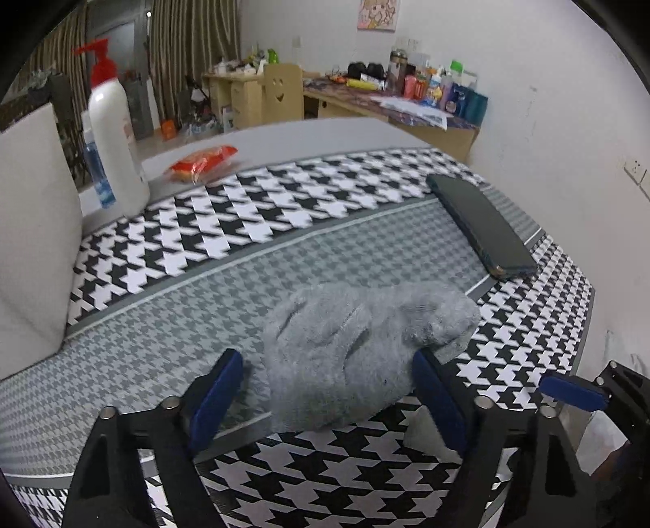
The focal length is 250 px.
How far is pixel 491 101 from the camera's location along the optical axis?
68.1cm

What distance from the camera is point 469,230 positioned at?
0.21m

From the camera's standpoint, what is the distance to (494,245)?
0.651 feet

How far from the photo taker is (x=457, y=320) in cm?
10.5

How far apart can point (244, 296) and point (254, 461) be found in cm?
10.0

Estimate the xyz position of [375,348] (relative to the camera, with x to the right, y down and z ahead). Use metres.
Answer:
(0.027, 0.045, 0.126)

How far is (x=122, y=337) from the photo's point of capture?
12.1cm

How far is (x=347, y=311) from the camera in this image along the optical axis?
0.12 meters

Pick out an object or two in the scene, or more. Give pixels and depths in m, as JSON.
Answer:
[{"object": "houndstooth cloth", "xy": [227, 227], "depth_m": 0.198}, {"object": "fluffy grey sock", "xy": [357, 350], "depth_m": 0.126}]

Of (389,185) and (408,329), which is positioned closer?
(408,329)

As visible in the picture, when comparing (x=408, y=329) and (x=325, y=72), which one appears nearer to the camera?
(x=408, y=329)

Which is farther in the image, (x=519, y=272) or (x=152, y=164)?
(x=152, y=164)

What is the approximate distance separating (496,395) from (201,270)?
0.22 meters

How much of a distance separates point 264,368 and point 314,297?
4.8 cm

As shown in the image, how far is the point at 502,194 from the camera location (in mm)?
315

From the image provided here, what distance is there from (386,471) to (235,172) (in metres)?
0.30

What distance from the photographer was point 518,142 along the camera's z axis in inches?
26.42

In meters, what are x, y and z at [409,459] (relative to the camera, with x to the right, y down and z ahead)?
(0.044, 0.099, 0.094)
